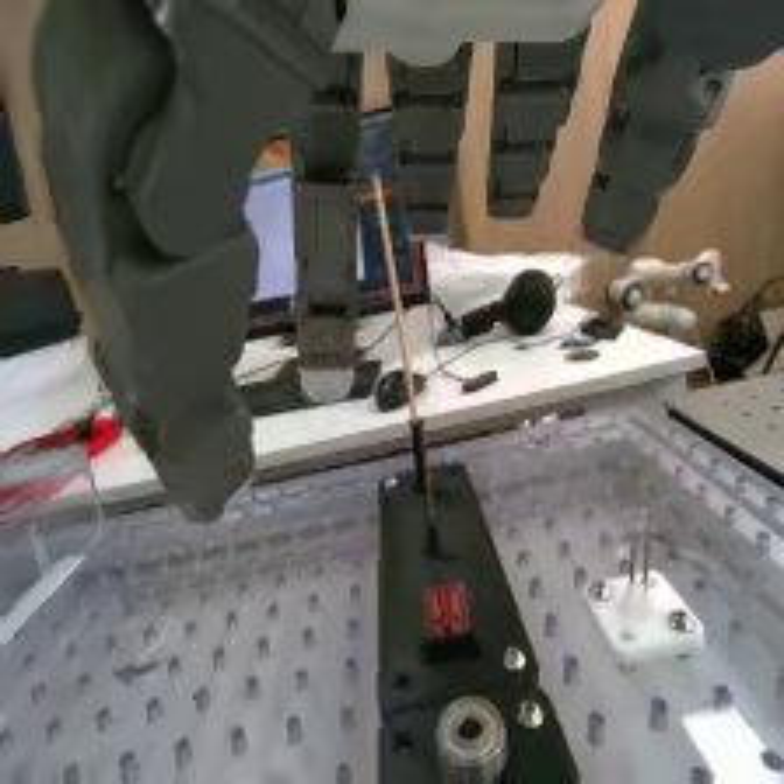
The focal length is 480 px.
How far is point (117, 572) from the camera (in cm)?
34.6
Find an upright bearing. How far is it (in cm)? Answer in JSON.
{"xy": [470, 736], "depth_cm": 16.6}
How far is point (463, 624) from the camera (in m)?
0.216
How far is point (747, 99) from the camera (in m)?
2.408
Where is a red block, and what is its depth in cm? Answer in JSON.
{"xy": [446, 610], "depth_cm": 21.6}
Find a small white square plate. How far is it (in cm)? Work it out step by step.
Location: (642, 614)
Endpoints: (599, 626), (669, 587)
Size in pixels = √((669 − 599)² + (626 − 587)²) = 80 px
Physical size ≈ 3.7 cm
Depth = focal length × physical size ÷ size in pixels = 480 × 3.7 ÷ 80 = 22.2 cm
